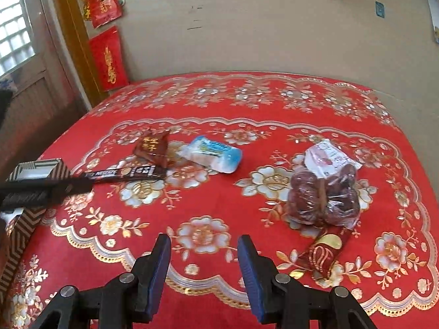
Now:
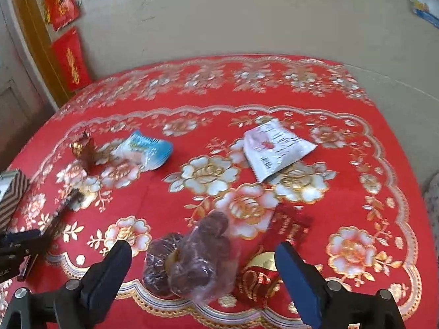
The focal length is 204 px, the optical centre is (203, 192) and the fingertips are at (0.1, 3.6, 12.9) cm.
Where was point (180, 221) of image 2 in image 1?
[257, 222]
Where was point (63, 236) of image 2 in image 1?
[122, 232]
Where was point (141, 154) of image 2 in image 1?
[213, 157]
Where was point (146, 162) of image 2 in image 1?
[221, 165]
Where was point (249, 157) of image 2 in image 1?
[312, 170]
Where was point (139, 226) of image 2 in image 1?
[216, 225]
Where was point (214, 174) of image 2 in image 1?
[282, 183]
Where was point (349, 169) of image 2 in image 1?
[386, 186]
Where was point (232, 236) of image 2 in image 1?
[304, 237]
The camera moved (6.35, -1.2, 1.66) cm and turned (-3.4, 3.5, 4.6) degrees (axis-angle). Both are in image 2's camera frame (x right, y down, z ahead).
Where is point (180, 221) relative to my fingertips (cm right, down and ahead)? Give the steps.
In image 1: (257, 222)
Lens distortion: small
Corrected for the turn = (257, 222) rotated by (3.4, -3.5, -4.6) degrees = (245, 206)
Parallax in x = 245 - 180 = 65 px
Pixels from centre = 245 - 203 = 42 px
Depth = (focal length * move right - pixels from centre * move ahead) / parallax = (204 * 6.35 - 42 * 1.66) / 65 = (1295.4 - 69.72) / 65 = 1225.68 / 65 = 18.9 cm
Right of the camera = (x - centre x) * depth / focal length = (180 - 203) * 18.9 / 204 = -2.1 cm
Down from the camera = (y - centre y) * depth / focal length = (221 - 192) * 18.9 / 204 = 2.7 cm
Offset = (right, down, depth) - fingertips = (-2.1, 2.7, 18.9) - (0.1, 3.6, 12.9) = (-2.2, -0.9, 6.0) cm
Between the fingers? no
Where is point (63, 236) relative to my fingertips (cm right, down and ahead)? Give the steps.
In image 1: (122, 232)
Lens distortion: too large to triangulate
Estimated depth ≈ 19.2 cm
Right of the camera ≈ -16.3 cm
Down from the camera ≈ 5.2 cm
Offset = (right, down, depth) - fingertips = (-16.3, 5.2, 19.2) - (0.1, 3.6, 12.9) = (-16.4, 1.6, 6.3) cm
Between the fingers? no
